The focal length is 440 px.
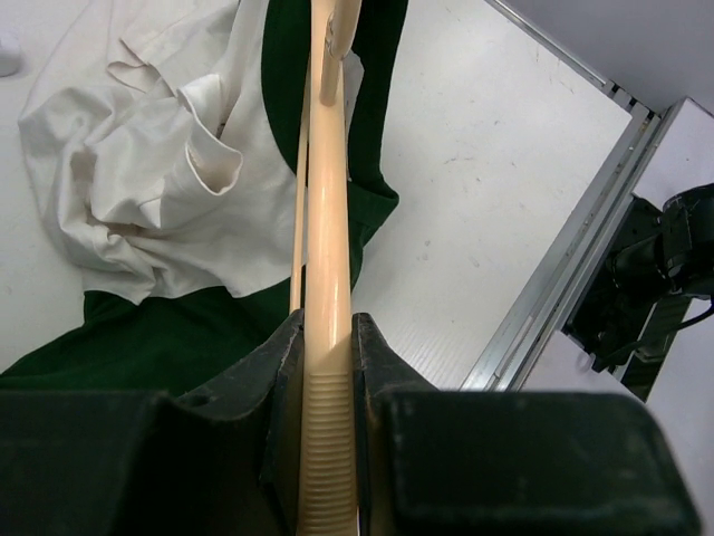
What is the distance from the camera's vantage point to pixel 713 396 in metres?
0.462

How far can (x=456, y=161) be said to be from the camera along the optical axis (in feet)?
1.570

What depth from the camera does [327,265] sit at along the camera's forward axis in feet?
0.403

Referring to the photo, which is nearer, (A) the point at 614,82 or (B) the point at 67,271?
(B) the point at 67,271

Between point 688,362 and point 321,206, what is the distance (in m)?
0.519

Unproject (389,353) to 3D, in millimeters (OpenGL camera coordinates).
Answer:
(10, -19, -104)

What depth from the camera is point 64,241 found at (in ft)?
1.129

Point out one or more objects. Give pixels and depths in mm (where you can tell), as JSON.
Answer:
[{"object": "hanger", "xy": [326, 280]}, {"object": "shirt", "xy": [169, 347], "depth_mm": 338}]

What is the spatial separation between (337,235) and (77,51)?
1.467 feet

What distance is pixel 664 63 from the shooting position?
0.555 metres

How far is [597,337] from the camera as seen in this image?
445 mm

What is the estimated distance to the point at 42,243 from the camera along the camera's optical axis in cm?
36.8

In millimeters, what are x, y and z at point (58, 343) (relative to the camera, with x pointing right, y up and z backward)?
(-217, -53, -325)

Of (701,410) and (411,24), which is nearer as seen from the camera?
(701,410)

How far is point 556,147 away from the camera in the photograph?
0.512 meters

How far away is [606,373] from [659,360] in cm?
7.5

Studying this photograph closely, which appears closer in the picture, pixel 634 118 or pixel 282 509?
pixel 282 509

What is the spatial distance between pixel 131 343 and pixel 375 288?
213 mm
